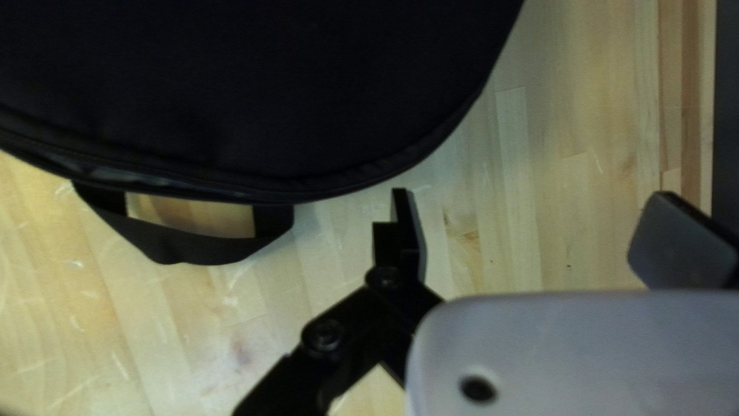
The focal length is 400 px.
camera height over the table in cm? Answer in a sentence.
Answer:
The camera is at 26.1 cm.
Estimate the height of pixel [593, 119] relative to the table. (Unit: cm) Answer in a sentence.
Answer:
Its height is 0.0 cm.
